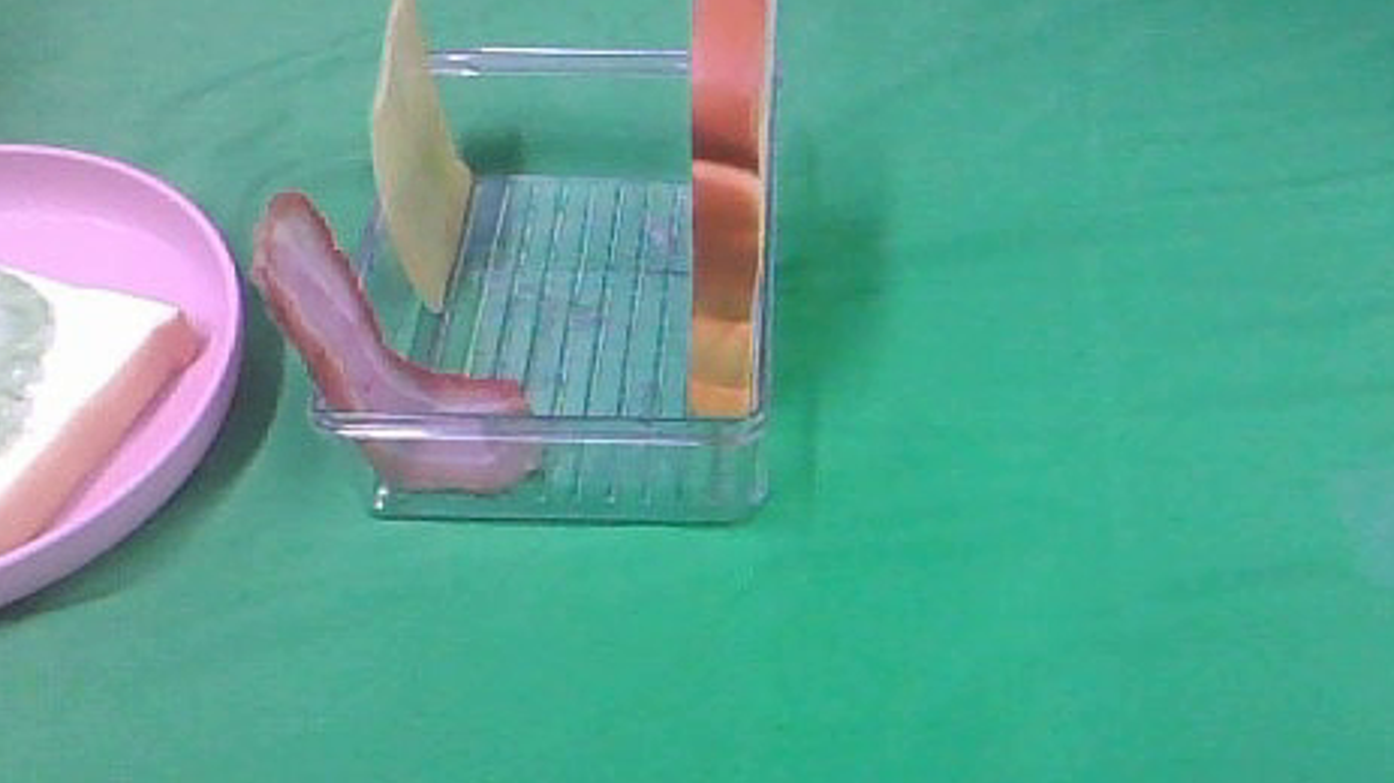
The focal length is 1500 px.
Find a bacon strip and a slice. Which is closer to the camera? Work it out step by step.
Bacon strip: at (299, 269), depth ~ 42.9 cm
Slice: at (420, 176), depth ~ 52.4 cm
Depths: 42.9 < 52.4
Answer: bacon strip
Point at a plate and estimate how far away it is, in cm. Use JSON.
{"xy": [73, 215], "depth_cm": 54.4}
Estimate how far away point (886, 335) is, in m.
0.53
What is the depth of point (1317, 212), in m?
0.57
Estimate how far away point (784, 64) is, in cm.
62.9
